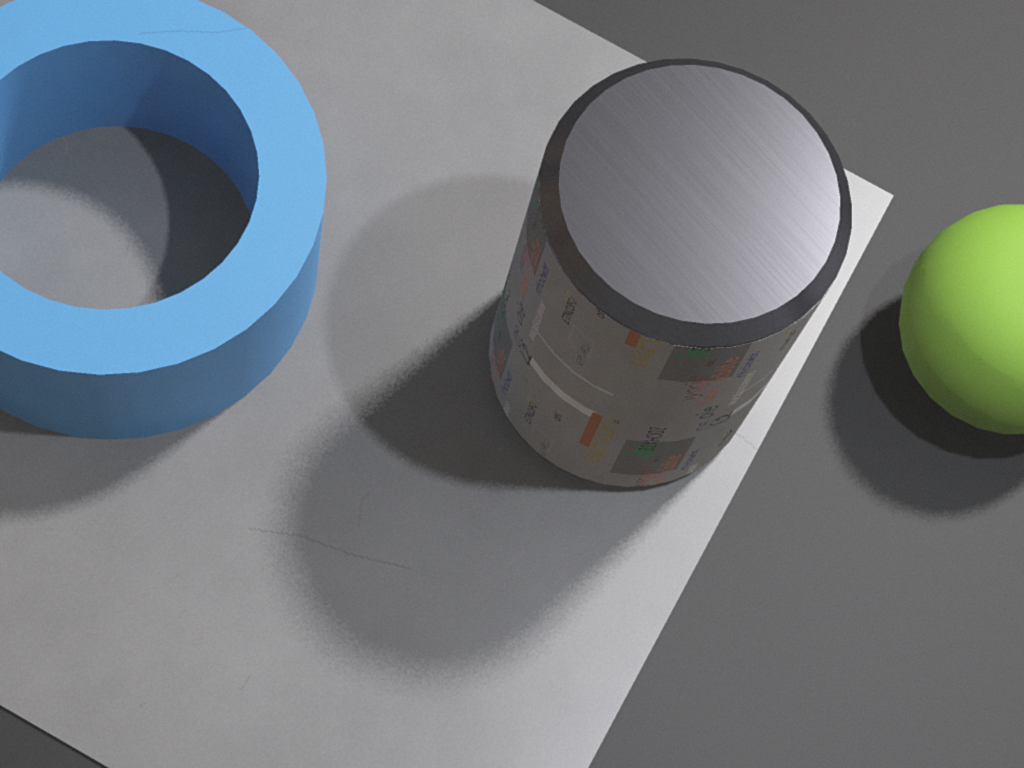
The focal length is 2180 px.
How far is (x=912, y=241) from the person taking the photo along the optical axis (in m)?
0.632

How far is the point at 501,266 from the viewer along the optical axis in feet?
2.006

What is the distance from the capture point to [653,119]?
50.8 cm

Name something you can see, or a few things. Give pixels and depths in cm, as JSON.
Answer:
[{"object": "can", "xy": [665, 268], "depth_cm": 49.5}]

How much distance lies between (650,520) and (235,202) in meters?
0.145

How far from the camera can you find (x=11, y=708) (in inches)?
21.70

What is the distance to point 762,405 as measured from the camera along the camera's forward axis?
0.606 metres

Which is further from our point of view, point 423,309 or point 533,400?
point 423,309

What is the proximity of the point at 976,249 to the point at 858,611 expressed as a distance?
0.335 feet

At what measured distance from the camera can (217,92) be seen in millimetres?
573

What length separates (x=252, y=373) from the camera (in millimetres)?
578

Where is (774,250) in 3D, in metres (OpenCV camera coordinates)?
(0.060, -0.031, 0.500)

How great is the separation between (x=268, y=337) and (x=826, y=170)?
0.152 metres

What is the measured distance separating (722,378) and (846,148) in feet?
0.490

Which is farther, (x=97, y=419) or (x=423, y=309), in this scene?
(x=423, y=309)

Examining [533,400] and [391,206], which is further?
[391,206]

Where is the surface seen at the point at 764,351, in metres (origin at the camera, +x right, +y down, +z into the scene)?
(0.059, -0.008, 0.508)

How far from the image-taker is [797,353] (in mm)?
613
